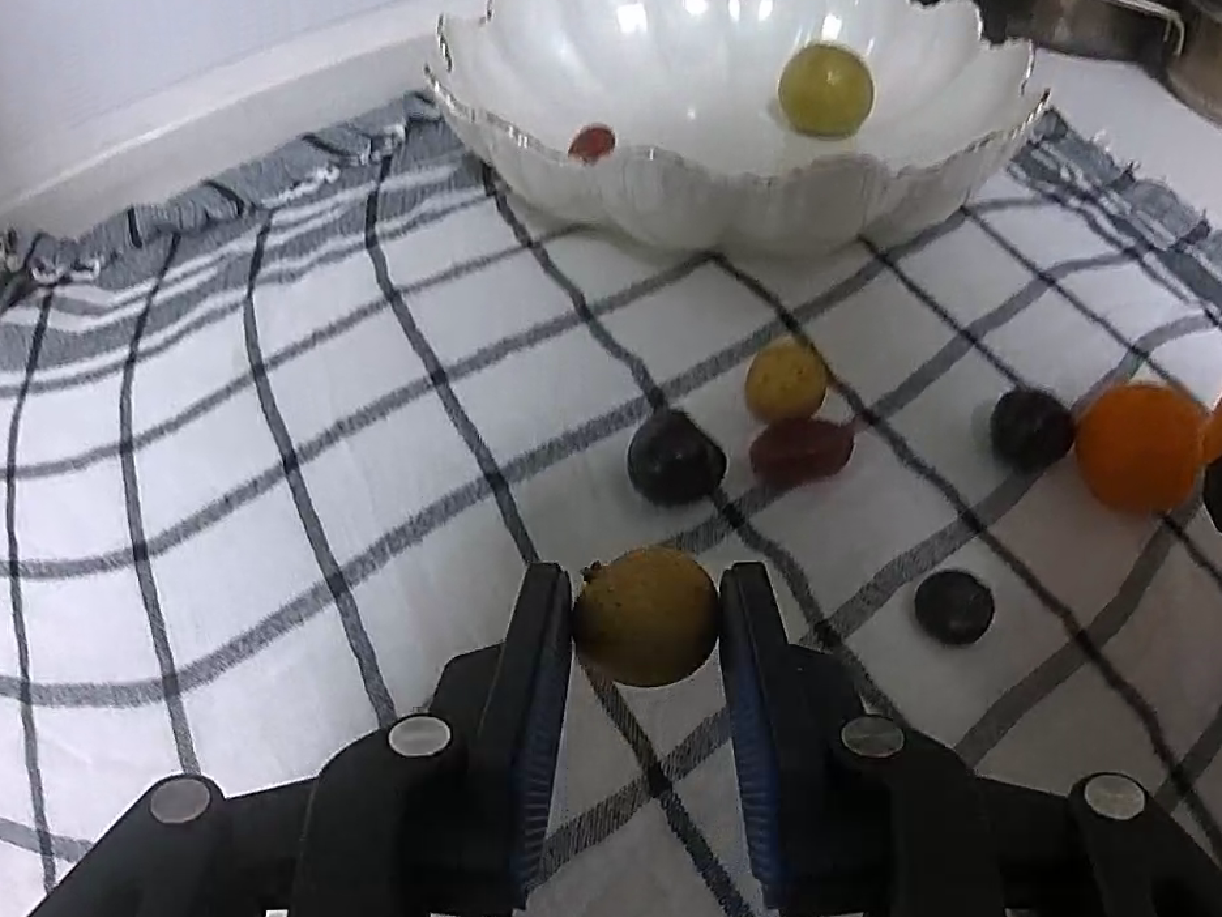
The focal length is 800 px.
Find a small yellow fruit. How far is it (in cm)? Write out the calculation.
Location: (648, 615)
Opposite edges: (644, 547), (644, 689)
Size in pixels = 689 - 547 = 142 px
Real size ≈ 2.2 cm
Distance from the camera = focal length · real size / size in pixels = 800 · 2.2 / 142 = 12.4 cm
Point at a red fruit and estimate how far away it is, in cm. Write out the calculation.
Location: (800, 446)
Opposite edges: (748, 461), (855, 438)
Size in pixels = √((855 - 748)² + (461 - 438)²) = 109 px
Real size ≈ 3.4 cm
Distance from the camera = focal length · real size / size in pixels = 800 · 3.4 / 109 = 25.0 cm
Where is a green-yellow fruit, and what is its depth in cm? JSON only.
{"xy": [827, 90], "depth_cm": 36.3}
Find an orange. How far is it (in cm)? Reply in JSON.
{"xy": [1140, 446], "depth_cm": 20.9}
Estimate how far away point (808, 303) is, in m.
0.305
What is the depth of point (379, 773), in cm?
6.7
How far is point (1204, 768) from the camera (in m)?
0.163
